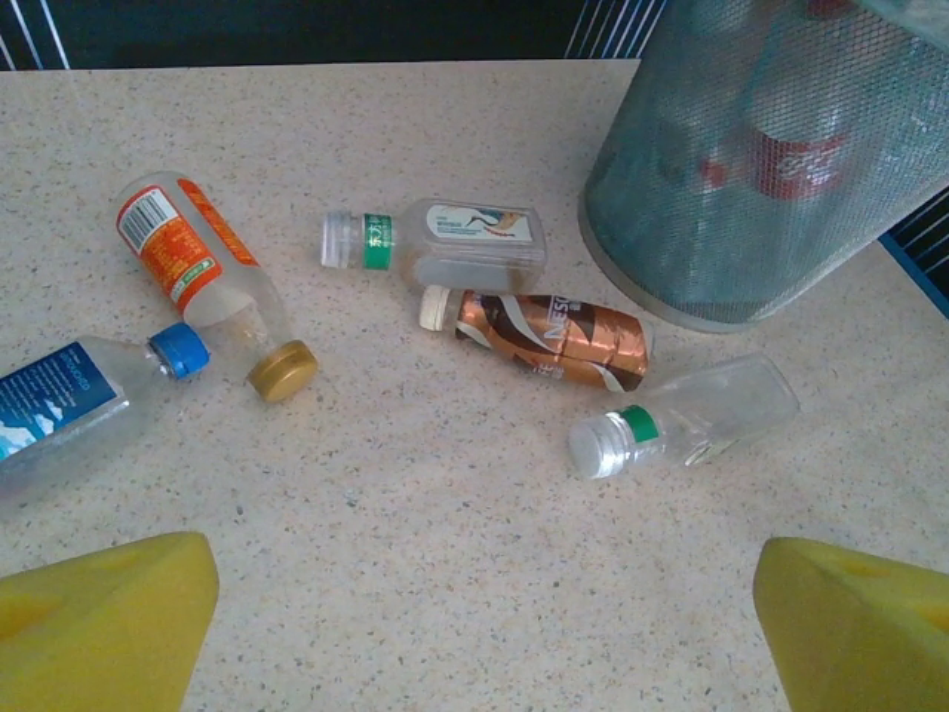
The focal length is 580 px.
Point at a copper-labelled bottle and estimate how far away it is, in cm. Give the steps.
Location: (568, 340)
Edge pixels: (422, 306), (649, 358)
Size in the image = √((649 - 422)² + (358 - 306)²) = 233 px
Physical size ≈ 16.0 cm
Depth = focal length · physical size / size in the image = 580 · 16.0 / 233 = 39.8 cm
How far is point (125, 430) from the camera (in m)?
0.340
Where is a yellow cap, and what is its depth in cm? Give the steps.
Location: (288, 370)
Edge pixels: (258, 390), (310, 353)
Size in the image = √((310 - 258)² + (390 - 353)²) = 64 px
Physical size ≈ 3.8 cm
Depth = focal length · physical size / size in the image = 580 · 3.8 / 64 = 34.4 cm
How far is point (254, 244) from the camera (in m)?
0.431
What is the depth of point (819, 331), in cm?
54.4
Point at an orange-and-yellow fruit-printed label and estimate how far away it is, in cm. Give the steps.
Location: (159, 236)
Edge pixels: (146, 263), (192, 228)
Size in the image = √((192 - 146)² + (263 - 228)²) = 58 px
Physical size ≈ 3.6 cm
Depth = focal length · physical size / size in the image = 580 · 3.6 / 58 = 36.0 cm
